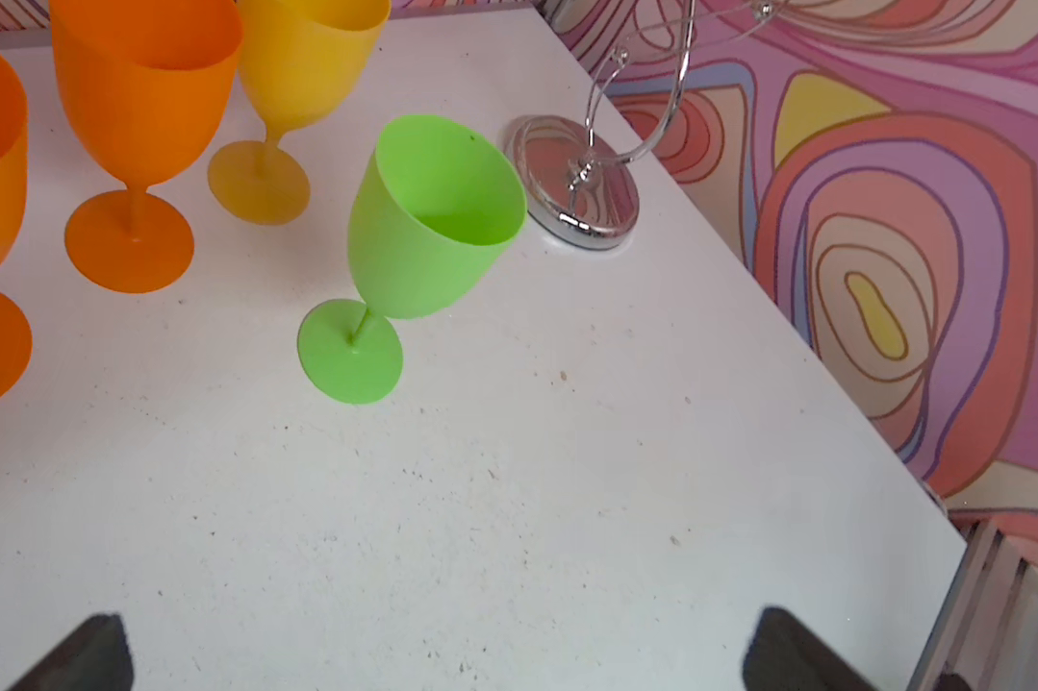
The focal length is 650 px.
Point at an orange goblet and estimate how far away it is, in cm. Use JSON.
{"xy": [142, 17], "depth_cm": 33.4}
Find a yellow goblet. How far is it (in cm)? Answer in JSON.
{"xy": [296, 33], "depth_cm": 34.5}
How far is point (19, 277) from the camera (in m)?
0.380
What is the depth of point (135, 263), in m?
0.411
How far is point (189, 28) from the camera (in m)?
0.339
